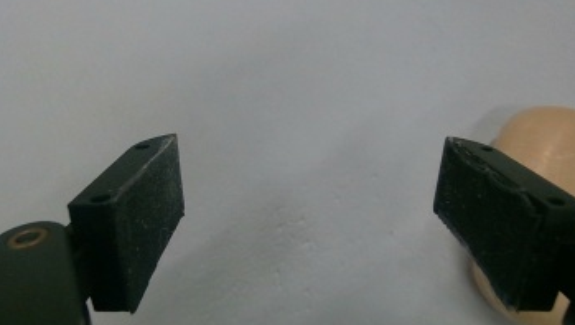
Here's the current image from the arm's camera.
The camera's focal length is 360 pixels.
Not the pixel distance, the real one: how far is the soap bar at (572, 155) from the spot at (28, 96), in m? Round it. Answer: Best guess: 0.23 m.
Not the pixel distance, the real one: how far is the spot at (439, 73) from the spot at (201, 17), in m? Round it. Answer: Best guess: 0.12 m.
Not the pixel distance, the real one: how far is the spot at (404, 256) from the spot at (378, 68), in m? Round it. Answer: Best guess: 0.09 m.
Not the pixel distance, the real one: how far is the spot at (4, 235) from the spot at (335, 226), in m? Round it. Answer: Best guess: 0.11 m.
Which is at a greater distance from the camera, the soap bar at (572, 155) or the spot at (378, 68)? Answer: The spot at (378, 68) is more distant.
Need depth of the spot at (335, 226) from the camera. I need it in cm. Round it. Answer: Roughly 14 cm from the viewpoint.
